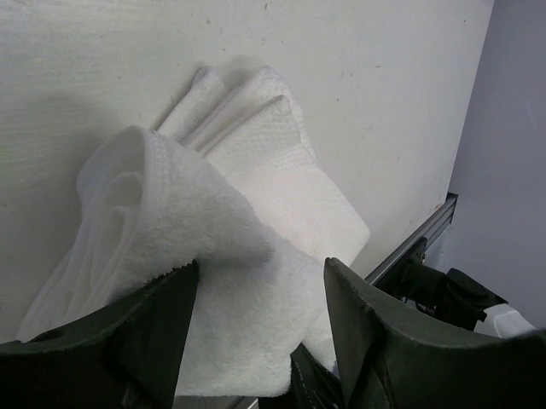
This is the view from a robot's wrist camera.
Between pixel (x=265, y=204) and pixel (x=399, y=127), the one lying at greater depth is pixel (x=399, y=127).
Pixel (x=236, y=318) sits 16.9 cm from the camera.
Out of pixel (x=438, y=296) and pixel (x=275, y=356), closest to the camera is pixel (x=275, y=356).
